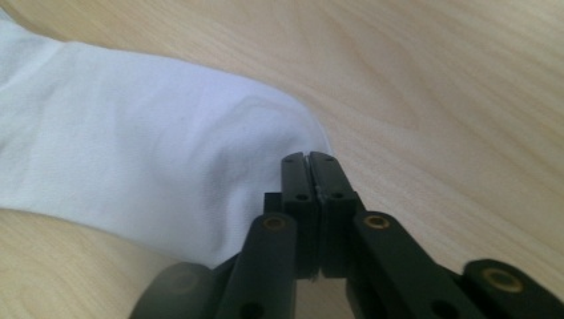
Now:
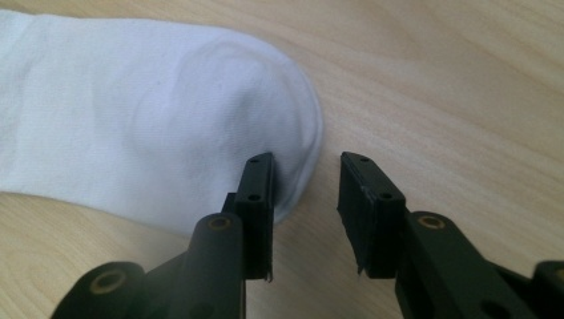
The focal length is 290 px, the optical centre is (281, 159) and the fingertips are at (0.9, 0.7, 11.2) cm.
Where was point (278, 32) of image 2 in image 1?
[298, 89]
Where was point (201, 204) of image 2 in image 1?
[216, 233]
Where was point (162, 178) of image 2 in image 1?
[179, 207]
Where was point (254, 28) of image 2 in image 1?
[276, 82]
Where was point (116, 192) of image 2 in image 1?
[130, 216]
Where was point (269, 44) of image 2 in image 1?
[291, 97]
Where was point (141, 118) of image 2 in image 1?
[162, 150]
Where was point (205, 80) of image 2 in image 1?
[228, 123]
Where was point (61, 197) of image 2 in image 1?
[72, 218]
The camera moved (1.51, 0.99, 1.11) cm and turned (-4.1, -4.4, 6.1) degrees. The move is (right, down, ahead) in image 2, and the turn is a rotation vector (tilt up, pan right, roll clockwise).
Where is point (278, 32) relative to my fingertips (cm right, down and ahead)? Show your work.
In image 1: (298, 89)
Lens distortion: small
Without the rotation = (298, 89) rotated by (4.1, 4.4, -6.1) degrees = (312, 63)
Shift in x = 312 − 278 = 34 px
Pixels from centre = 312 − 281 = 31 px
Depth = (focal length × move right − pixels from centre × move ahead) ÷ shift = (290 × 1.51 − 31 × 1.11) ÷ 34 = (437.9 − 34.41) ÷ 34 = 403.49 ÷ 34 = 11.9 cm
Right of the camera = (x − centre x) × depth ÷ focal length = (278 − 281) × 11.9 ÷ 290 = -0.1 cm
Down from the camera = (y − centre y) × depth ÷ focal length = (32 − 159) × 11.9 ÷ 290 = -5.2 cm
From the fingertips = (right, down, depth) − fingertips = (-0.1, -5.2, 11.9) − (0.9, 0.7, 11.2) = (-1.0, -5.9, 0.7) cm
Would closing now pinch that exact spot? no
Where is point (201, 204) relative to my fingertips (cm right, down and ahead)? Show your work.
In image 1: (216, 233)
Lens distortion: small
Without the rotation = (216, 233) rotated by (4.1, 4.4, -6.1) degrees = (247, 216)
Shift in x = 247 − 201 = 46 px
Pixels from centre = 247 − 281 = -34 px
Depth = (focal length × move right − pixels from centre × move ahead) ÷ shift = (290 × 1.51 − (-34) × 1.11) ÷ 46 = (437.9 − (-37.74)) ÷ 46 = 475.64 ÷ 46 = 10.3 cm
Right of the camera = (x − centre x) × depth ÷ focal length = (201 − 281) × 10.3 ÷ 290 = -2.8 cm
Down from the camera = (y − centre y) × depth ÷ focal length = (204 − 159) × 10.3 ÷ 290 = 1.6 cm
From the fingertips = (right, down, depth) − fingertips = (-2.8, 1.6, 10.3) − (0.9, 0.7, 11.2) = (-3.7, 0.9, -0.9) cm
Would closing now pinch that exact spot? maybe
